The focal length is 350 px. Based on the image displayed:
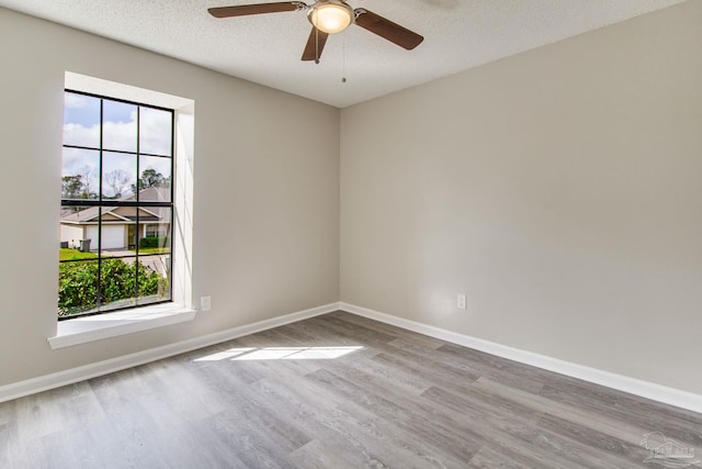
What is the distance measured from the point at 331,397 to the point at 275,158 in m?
2.39

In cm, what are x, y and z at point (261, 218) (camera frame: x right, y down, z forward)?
(-91, -17, 357)

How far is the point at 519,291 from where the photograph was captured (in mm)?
2873

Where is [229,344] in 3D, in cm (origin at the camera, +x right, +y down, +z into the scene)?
(-110, 100, 320)

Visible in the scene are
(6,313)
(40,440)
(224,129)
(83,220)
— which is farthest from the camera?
(224,129)

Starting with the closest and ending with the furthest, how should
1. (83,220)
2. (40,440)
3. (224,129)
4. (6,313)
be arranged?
(40,440)
(6,313)
(83,220)
(224,129)

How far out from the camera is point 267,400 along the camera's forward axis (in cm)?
226

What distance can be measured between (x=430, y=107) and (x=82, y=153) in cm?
301

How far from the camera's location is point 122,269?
2996 millimetres

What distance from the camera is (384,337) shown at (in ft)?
11.1

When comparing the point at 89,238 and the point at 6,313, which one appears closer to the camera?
the point at 6,313

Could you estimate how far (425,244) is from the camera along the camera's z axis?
11.5ft

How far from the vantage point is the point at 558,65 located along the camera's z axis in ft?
8.61

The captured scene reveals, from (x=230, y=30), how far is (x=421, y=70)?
163cm

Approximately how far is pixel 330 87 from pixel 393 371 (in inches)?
108

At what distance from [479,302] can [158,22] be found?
128 inches

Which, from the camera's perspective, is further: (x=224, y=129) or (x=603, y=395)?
(x=224, y=129)

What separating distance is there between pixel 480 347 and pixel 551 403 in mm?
881

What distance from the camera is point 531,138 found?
2773mm

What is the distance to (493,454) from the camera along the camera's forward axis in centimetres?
177

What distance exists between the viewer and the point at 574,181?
8.44 ft

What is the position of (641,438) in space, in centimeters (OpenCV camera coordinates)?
(155, 109, 188)

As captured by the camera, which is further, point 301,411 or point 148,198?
point 148,198
